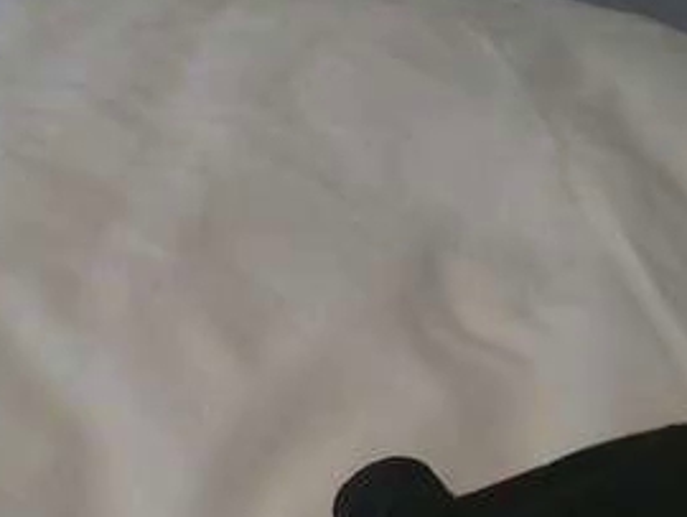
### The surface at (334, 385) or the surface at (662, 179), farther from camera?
the surface at (662, 179)

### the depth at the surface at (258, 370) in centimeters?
about 29.5 centimetres

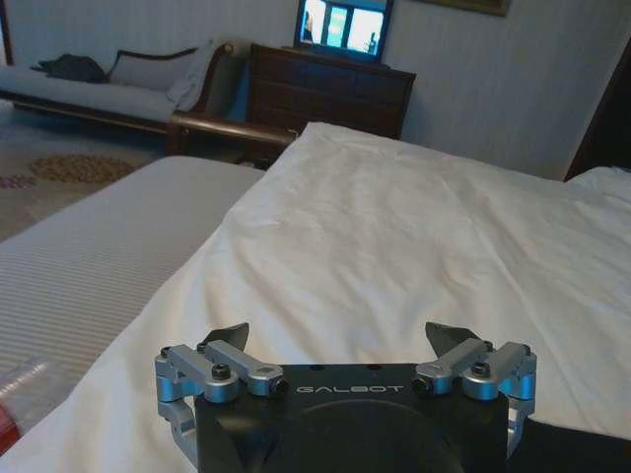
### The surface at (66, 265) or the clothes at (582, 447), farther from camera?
the surface at (66, 265)

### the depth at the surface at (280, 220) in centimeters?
about 58.9 centimetres

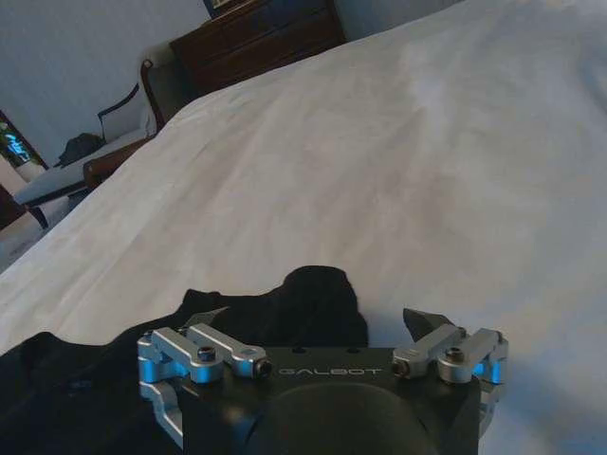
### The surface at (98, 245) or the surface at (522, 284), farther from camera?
the surface at (98, 245)

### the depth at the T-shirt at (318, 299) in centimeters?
about 22.3 centimetres

